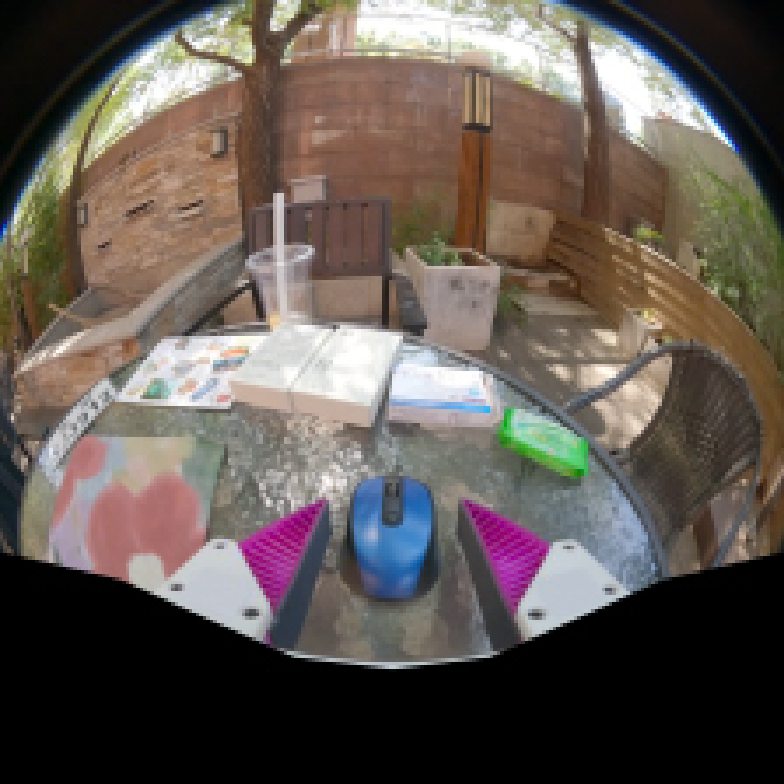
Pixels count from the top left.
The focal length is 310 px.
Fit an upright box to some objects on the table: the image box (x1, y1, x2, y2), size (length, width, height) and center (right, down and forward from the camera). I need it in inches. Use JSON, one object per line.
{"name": "blue computer mouse", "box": [346, 476, 438, 598], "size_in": [3.1, 2.1, 1.5], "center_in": [0.0, 3.5, 6.9]}

